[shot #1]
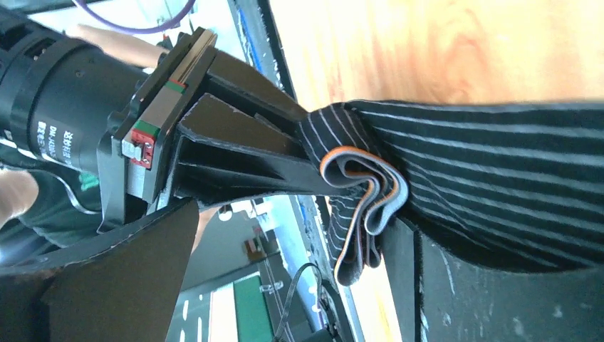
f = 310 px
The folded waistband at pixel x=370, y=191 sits 0.124 metres from the camera.
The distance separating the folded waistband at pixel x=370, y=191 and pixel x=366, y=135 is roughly 0.023 metres.
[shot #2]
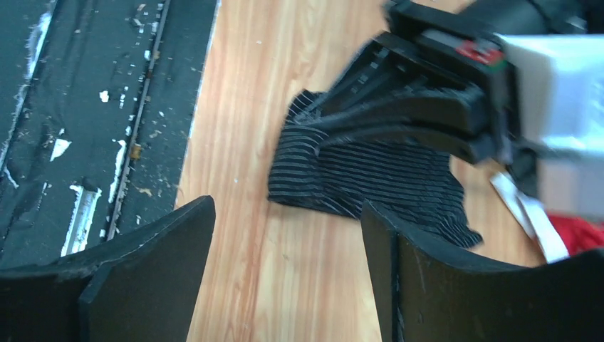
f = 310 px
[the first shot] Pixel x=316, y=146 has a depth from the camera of 0.120 metres.
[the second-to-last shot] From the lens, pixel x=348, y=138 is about 0.116 metres away.
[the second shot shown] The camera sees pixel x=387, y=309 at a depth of 0.103 metres.
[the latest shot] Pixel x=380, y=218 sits 0.113 metres from the camera.
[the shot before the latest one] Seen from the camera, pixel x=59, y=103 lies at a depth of 0.120 metres.
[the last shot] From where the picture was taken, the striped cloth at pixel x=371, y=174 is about 0.268 metres away.
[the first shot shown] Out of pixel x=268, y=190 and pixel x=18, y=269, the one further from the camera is pixel x=268, y=190.
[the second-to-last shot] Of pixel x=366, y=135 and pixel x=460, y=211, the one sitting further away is pixel x=366, y=135.
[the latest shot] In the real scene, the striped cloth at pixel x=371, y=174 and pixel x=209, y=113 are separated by 0.144 metres, point to point.
